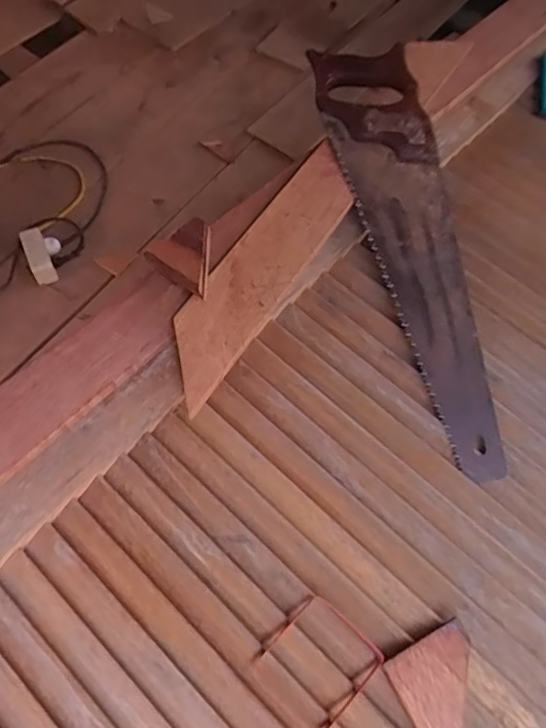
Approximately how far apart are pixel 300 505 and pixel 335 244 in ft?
0.832

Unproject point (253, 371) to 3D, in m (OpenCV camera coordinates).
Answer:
(-0.017, 0.006, 0.487)

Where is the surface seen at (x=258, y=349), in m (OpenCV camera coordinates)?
(-0.013, -0.013, 0.496)

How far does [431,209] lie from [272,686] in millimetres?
415

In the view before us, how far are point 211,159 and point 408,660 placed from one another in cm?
115.4

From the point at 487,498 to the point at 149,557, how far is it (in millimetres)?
267

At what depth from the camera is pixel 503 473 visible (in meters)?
0.444

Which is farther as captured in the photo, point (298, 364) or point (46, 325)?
point (46, 325)

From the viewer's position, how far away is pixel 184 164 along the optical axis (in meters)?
1.279

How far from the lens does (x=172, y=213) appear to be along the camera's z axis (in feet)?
4.006

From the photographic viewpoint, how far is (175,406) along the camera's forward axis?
46.6cm

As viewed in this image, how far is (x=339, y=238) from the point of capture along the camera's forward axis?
21.22 inches

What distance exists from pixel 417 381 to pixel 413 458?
6.8 cm

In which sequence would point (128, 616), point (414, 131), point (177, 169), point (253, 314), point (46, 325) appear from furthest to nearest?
point (177, 169) → point (46, 325) → point (414, 131) → point (253, 314) → point (128, 616)

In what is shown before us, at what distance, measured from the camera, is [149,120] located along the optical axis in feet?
4.567

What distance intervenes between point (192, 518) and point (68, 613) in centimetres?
10.8

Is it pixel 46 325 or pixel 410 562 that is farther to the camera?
pixel 46 325

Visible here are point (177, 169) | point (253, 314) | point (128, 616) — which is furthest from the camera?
point (177, 169)

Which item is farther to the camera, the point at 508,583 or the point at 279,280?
the point at 279,280

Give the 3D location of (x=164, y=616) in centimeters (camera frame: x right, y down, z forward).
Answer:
(-7.9, 18.2, 39.8)

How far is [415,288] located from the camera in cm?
50.6

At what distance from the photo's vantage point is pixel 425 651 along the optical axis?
14.87 inches

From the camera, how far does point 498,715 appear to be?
0.374m
